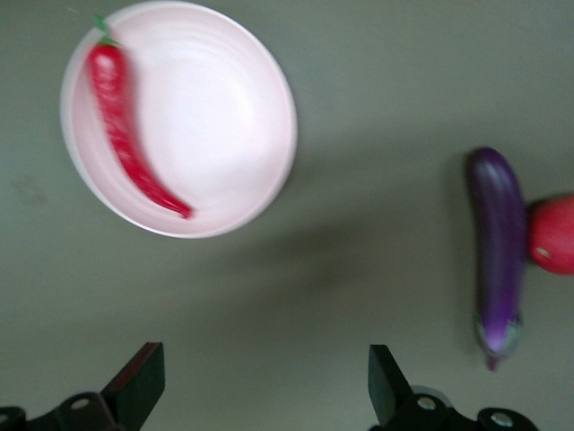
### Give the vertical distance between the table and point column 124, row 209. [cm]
2.1 centimetres

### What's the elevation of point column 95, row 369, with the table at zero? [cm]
0.0 centimetres

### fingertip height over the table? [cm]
19.4 centimetres

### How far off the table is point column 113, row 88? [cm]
2.8 centimetres

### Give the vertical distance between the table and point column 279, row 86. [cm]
1.8 centimetres

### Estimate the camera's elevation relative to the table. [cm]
33.7 centimetres

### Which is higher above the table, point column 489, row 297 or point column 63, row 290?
Point column 489, row 297

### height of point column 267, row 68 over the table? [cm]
1.7 centimetres

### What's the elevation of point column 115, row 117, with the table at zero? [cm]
2.7 centimetres

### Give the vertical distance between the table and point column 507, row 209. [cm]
3.6 centimetres

